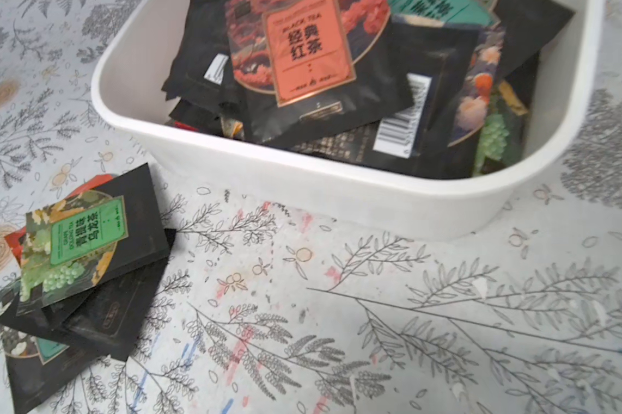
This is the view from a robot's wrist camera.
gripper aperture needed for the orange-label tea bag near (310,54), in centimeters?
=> 4 centimeters
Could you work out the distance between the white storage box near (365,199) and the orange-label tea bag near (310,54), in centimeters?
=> 7 centimeters
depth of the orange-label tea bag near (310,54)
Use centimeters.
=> 18 centimeters
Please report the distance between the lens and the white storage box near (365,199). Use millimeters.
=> 161 millimeters
